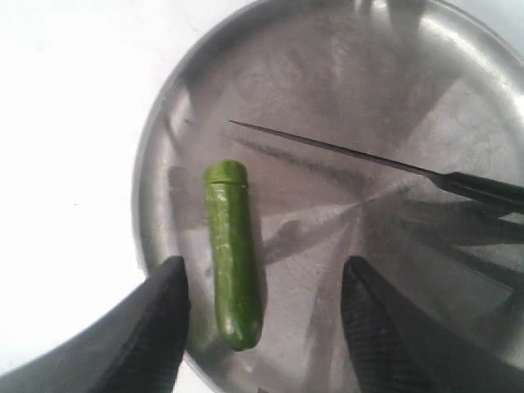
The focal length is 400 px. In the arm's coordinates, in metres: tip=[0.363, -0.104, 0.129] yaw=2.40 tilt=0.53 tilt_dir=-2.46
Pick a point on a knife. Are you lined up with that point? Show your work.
Knife: at (344, 151)
Going straight down, the gripper lands at: (245, 267)
Offset right in the image ~ 0.060 m
Offset up in the image ~ 0.070 m
Image right, in the arm's axes = (cos(yaw), sin(yaw)) = (cos(2.40), sin(2.40)) = (-0.737, 0.675)
Image up, in the arm's axes = (-sin(yaw), cos(yaw)) = (-0.675, -0.737)
Move = offset right * image right + offset up * image up = 0.060 * (-0.737, 0.675) + 0.070 * (-0.675, -0.737) = (-0.091, -0.011) m
New position = tip + move = (0.363, -0.104) + (-0.091, -0.011) = (0.272, -0.115) m
Distance to move = sqrt((-0.091)**2 + (-0.011)**2) = 0.092 m
Lined up (within 0.02 m)? 0.092 >= 0.02, so no
